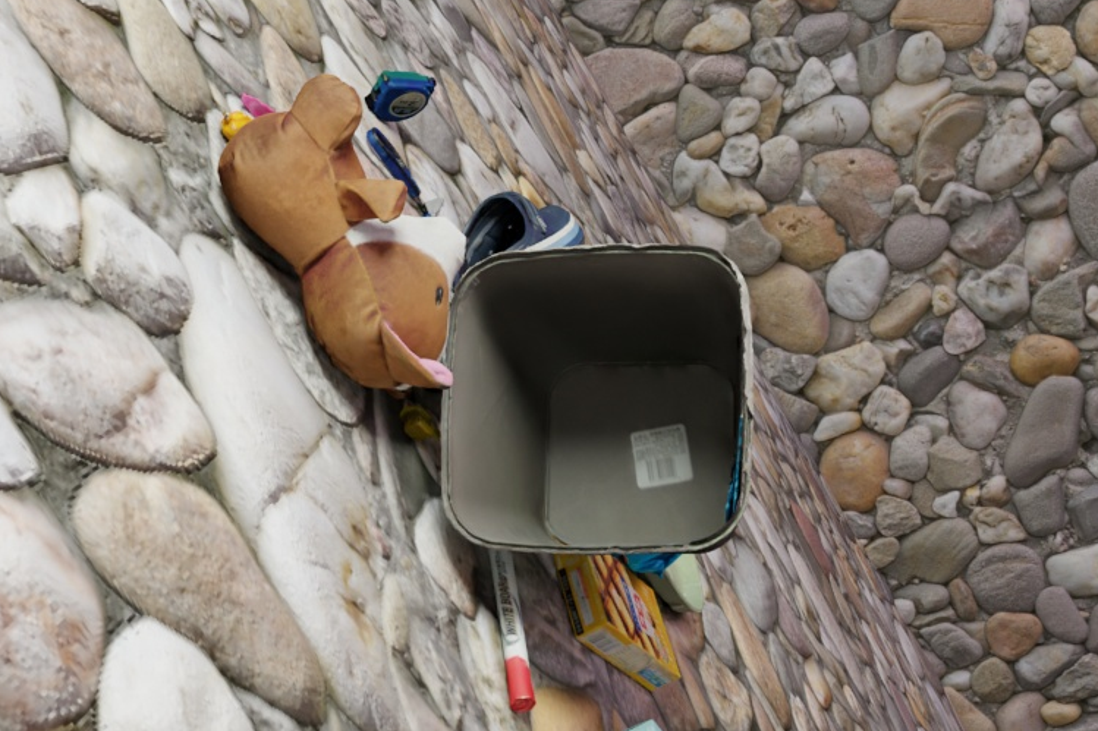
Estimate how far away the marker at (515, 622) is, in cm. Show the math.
Opposite edges: (501, 549), (523, 713)
Actual size parallel to the image plane ≈ 11.0 cm
Size in pixels = sqrt((523 - 501)^2 + (713 - 549)^2) = 165 px
Focal length ≈ 1350 px
Depth = focal length * actual size / size in pixels = 1350 * 11.0 / 165 = 90.0 cm
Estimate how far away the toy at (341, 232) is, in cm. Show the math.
Opposite edges: (265, 113), (452, 385)
Actual size parallel to the image plane ≈ 20.6 cm
Size in pixels = sqrt((452 - 265)^2 + (385 - 113)^2) = 330 px
Depth = focal length * actual size / size in pixels = 1350 * 20.6 / 330 = 84.3 cm
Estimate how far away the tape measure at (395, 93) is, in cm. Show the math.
Opposite edges: (364, 98), (431, 97)
Actual size parallel to the image plane ≈ 6.1 cm
Size in pixels = sqrt((431 - 364)^2 + (98 - 97)^2) = 67 px
Depth = focal length * actual size / size in pixels = 1350 * 6.1 / 67 = 122.9 cm
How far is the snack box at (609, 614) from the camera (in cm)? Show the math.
Opposite edges: (603, 555), (650, 690)
Actual size parallel to the image plane ≈ 11.6 cm
Size in pixels = sqrt((650 - 603)^2 + (690 - 555)^2) = 143 px
Depth = focal length * actual size / size in pixels = 1350 * 11.6 / 143 = 109.5 cm
